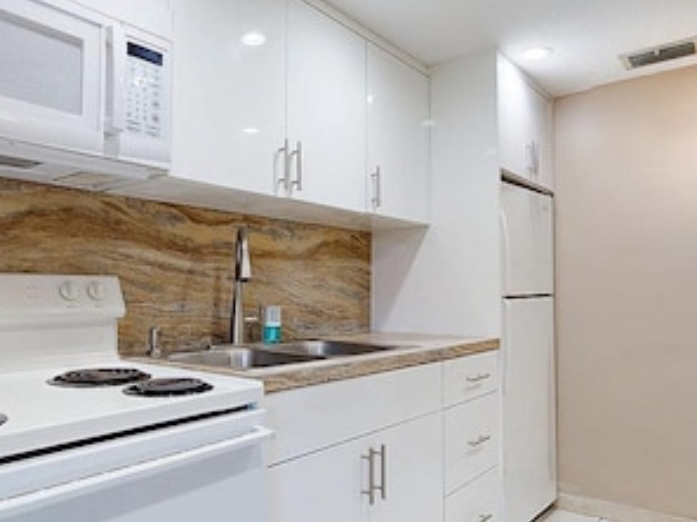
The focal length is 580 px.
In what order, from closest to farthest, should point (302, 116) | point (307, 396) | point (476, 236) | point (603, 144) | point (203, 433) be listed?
point (203, 433)
point (307, 396)
point (302, 116)
point (476, 236)
point (603, 144)

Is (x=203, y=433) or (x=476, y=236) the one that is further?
(x=476, y=236)

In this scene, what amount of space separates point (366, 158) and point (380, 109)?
247 millimetres

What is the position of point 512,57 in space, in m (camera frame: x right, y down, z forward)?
(0.70, -0.89, 2.68)

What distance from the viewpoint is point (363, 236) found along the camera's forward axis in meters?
2.82

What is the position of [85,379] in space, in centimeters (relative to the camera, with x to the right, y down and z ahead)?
(-61, 27, 127)

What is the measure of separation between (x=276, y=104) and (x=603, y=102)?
1.91 meters

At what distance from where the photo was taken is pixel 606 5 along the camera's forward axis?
7.33 ft

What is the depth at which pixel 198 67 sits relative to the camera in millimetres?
1581

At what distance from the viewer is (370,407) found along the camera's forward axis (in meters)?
1.68

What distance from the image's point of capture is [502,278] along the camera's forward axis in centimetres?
251

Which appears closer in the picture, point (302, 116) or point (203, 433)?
point (203, 433)

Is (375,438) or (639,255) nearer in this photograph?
(375,438)

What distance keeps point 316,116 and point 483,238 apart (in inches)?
36.8

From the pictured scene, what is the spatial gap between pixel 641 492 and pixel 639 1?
6.96ft

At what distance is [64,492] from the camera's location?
853 mm

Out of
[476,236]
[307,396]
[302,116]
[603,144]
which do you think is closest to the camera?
[307,396]

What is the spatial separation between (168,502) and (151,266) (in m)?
0.93

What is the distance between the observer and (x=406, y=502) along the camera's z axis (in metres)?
1.83

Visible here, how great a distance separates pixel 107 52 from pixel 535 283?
219 centimetres

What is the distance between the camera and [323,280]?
2534 millimetres

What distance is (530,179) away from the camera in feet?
9.35

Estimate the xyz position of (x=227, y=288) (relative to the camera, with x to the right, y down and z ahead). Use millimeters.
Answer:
(-446, 100, 2059)
